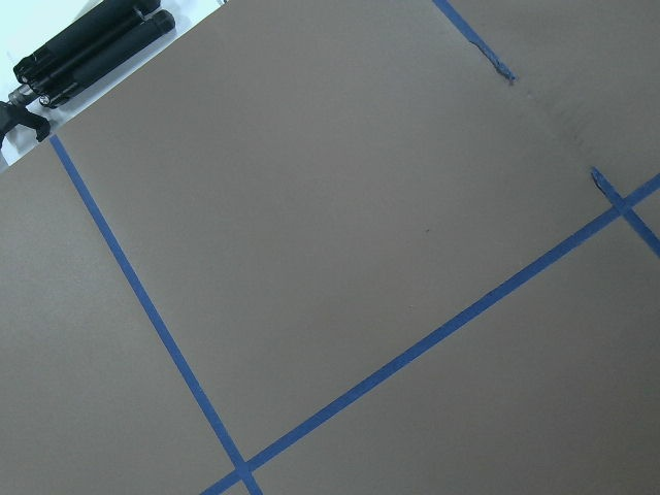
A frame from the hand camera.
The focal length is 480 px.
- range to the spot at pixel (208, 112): 487 millimetres
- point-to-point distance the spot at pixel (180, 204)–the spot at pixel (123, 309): 118 millimetres
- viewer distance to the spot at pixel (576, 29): 436 millimetres
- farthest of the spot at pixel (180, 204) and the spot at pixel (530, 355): the spot at pixel (180, 204)
